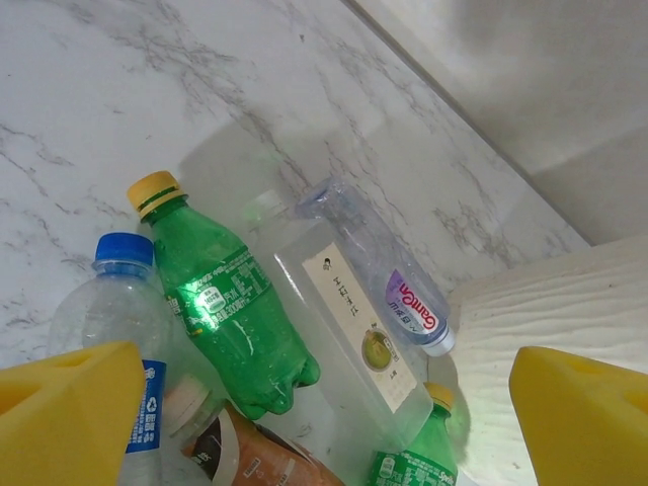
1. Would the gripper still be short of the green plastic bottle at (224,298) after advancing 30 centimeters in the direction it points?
no
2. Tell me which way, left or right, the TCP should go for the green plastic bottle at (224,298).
left
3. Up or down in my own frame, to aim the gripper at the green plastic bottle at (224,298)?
down
